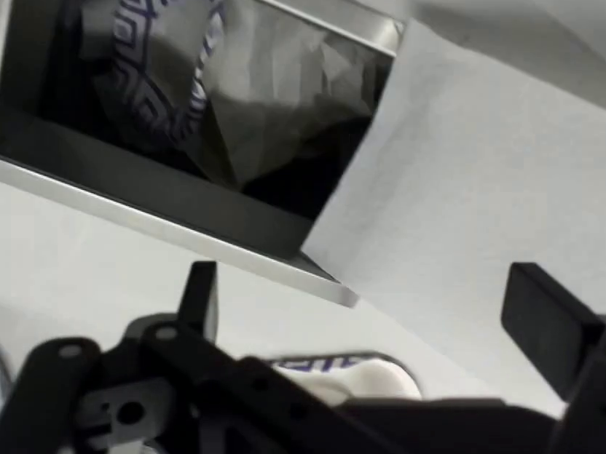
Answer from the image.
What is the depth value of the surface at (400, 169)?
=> Depth: 33.8 cm.
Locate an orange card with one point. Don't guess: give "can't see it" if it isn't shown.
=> can't see it
